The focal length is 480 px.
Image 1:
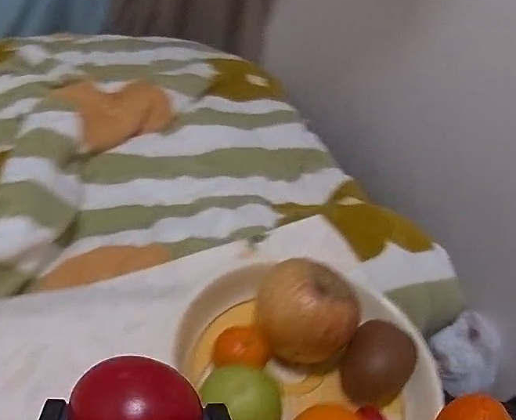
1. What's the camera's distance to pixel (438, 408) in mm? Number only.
301
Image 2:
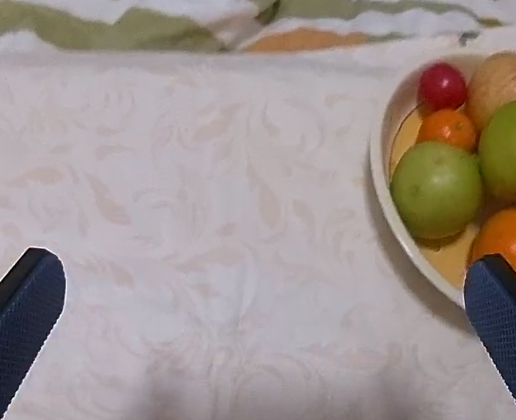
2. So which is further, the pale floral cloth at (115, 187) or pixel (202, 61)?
pixel (202, 61)
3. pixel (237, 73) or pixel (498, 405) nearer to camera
pixel (498, 405)
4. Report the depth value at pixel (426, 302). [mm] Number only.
255
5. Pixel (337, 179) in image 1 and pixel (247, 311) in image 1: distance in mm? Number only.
527
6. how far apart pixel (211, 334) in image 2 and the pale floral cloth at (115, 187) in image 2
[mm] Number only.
98
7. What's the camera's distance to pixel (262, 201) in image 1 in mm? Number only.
737
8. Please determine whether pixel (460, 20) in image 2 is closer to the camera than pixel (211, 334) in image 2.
No.
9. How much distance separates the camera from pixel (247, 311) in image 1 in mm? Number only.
351
